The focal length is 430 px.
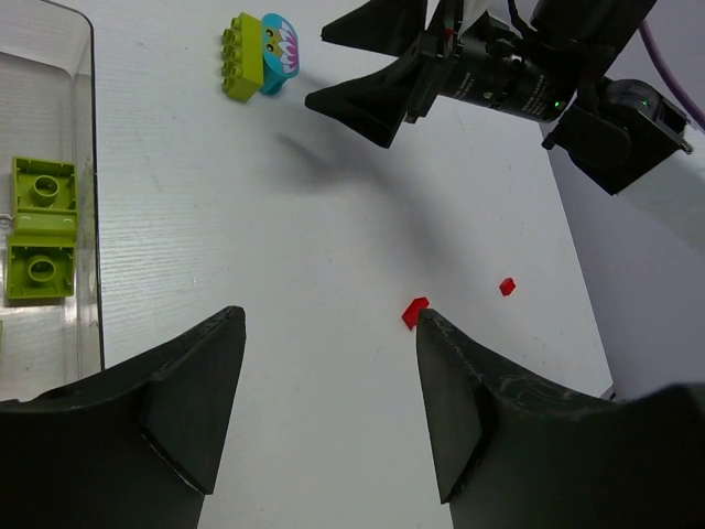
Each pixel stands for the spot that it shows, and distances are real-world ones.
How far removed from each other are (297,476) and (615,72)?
843 millimetres

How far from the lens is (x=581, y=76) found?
32.5 cm

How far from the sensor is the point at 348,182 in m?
0.45

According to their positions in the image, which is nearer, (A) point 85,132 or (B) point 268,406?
(A) point 85,132

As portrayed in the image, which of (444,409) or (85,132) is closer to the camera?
(444,409)

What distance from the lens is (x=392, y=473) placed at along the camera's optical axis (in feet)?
1.34

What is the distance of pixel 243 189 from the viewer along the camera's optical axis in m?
0.37

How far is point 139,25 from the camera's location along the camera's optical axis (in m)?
0.34

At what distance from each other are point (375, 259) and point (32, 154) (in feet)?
0.98

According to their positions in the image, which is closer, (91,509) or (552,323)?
(91,509)

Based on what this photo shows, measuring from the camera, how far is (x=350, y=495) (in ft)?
1.23

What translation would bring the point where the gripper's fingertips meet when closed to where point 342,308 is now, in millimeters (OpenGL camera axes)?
(3, -20, -261)

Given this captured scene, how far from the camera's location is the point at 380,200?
476mm

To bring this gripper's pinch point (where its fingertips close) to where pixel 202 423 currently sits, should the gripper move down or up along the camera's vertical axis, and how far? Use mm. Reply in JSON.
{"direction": "down", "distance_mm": 22}

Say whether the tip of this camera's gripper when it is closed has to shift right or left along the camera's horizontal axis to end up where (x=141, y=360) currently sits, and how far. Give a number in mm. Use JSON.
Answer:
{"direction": "left", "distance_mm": 39}

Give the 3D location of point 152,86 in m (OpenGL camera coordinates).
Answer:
(-0.149, 0.142, -0.334)

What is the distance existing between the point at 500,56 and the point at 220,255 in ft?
0.86

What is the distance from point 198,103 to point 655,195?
1.221 ft

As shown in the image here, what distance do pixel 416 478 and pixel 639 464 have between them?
0.43 m

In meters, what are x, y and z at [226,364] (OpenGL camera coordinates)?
(-0.035, -0.028, -0.128)

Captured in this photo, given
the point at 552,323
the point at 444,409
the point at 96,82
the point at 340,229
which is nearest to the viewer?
the point at 444,409

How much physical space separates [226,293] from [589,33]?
0.33m

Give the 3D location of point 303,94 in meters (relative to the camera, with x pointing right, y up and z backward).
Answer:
(-0.041, 0.176, -0.435)

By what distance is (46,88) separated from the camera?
0.935ft

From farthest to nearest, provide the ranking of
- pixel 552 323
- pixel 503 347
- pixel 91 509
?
1. pixel 552 323
2. pixel 503 347
3. pixel 91 509

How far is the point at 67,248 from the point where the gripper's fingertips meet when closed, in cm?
19.3

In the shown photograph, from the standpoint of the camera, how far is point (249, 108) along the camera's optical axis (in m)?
0.39
